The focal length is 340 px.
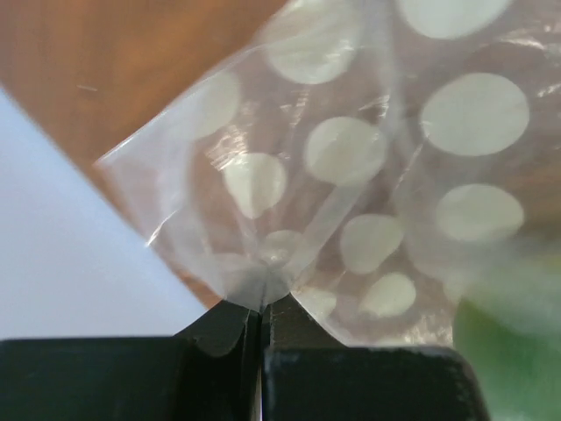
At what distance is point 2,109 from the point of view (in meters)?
0.287

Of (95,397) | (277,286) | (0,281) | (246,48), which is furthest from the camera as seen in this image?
(0,281)

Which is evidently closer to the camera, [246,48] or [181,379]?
[181,379]

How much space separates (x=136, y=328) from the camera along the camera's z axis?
319 mm

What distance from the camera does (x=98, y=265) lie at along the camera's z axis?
0.312m

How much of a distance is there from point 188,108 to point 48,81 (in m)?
0.123

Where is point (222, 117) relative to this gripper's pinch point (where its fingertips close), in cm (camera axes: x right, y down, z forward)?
(-2.6, -7.6, 3.6)

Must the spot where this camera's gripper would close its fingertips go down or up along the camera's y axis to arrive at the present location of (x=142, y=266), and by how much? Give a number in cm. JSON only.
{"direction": "down", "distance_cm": 2.8}

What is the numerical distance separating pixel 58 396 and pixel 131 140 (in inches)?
8.70

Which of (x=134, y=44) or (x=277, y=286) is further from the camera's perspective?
(x=134, y=44)

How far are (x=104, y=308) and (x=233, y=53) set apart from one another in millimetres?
263

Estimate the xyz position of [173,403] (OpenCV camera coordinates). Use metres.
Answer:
(-0.011, 0.019, 0.033)

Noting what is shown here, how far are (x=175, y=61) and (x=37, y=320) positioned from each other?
0.242 m

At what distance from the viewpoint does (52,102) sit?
24.5cm

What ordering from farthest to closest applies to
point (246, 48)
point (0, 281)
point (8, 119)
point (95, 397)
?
1. point (8, 119)
2. point (0, 281)
3. point (246, 48)
4. point (95, 397)

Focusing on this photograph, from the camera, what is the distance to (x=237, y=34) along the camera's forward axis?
14.0 cm

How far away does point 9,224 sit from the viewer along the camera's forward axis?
275 millimetres

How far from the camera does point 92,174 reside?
282 mm

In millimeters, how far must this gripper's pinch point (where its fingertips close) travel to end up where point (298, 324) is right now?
67

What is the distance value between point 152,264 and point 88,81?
177 millimetres

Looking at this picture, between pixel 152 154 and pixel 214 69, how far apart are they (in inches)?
3.70

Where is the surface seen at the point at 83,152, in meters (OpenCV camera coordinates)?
(-0.159, -0.048, 0.266)

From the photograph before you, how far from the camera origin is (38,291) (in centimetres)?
27.7

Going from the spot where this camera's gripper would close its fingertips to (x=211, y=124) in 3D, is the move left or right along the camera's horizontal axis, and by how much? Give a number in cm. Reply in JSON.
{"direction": "left", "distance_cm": 3.3}

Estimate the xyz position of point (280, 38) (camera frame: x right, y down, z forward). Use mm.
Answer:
(-3, -71, 138)

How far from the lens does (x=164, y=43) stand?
162mm

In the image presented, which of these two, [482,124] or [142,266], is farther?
[142,266]
